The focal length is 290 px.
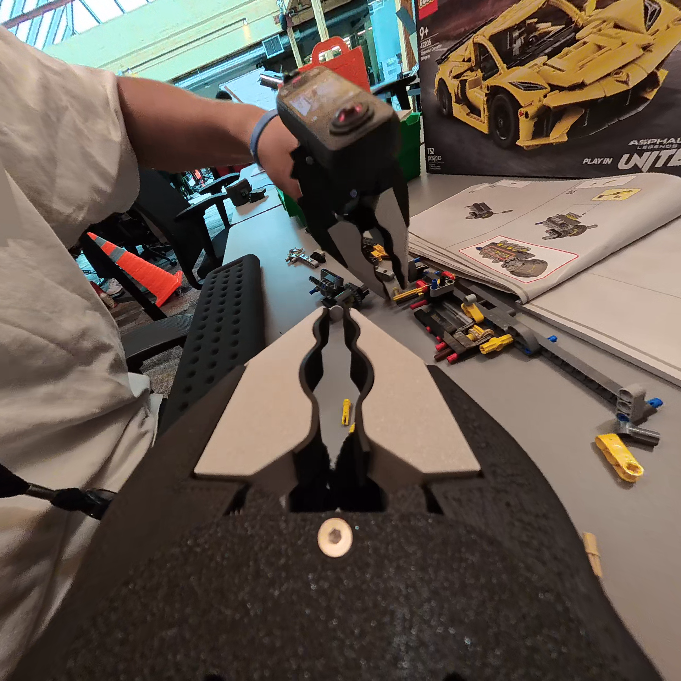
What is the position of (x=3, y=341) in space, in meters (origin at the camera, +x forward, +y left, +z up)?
(0.204, 0.241, -0.001)

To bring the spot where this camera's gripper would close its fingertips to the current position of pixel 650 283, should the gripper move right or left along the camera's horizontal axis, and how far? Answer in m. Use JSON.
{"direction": "right", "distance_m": 0.236}

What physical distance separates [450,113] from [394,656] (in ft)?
2.047

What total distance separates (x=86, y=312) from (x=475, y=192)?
0.523m

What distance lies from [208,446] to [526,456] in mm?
76

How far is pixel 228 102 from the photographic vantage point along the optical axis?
0.292m

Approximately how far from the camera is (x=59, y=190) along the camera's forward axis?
290 mm

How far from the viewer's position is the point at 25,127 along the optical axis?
0.258 m

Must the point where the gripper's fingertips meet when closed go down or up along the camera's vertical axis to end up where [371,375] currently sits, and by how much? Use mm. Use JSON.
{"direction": "down", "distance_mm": 26}

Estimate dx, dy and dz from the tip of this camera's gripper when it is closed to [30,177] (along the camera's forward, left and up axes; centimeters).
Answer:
(11.5, 28.9, 13.7)

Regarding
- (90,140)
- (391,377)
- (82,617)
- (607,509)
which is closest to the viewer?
(82,617)

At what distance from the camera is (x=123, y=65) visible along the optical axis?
4499 mm

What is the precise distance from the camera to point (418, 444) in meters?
0.070

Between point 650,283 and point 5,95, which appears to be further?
point 5,95

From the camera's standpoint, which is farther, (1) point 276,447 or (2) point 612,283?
(2) point 612,283

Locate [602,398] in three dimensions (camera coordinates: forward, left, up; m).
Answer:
(0.173, -0.158, -0.035)

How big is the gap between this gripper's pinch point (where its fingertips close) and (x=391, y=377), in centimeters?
7.0

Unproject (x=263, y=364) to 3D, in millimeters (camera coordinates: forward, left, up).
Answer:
(96, 26, -8)

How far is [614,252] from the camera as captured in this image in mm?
251

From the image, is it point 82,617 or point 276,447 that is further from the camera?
point 276,447

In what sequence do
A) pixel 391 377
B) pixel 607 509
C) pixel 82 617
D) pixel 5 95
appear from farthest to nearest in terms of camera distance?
pixel 5 95, pixel 607 509, pixel 391 377, pixel 82 617

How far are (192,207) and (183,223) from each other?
1.052 feet

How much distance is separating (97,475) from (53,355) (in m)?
0.107

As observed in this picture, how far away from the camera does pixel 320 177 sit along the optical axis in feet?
0.746

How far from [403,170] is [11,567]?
699 millimetres

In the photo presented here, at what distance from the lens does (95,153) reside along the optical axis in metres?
0.304

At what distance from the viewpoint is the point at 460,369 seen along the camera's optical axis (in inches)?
8.64
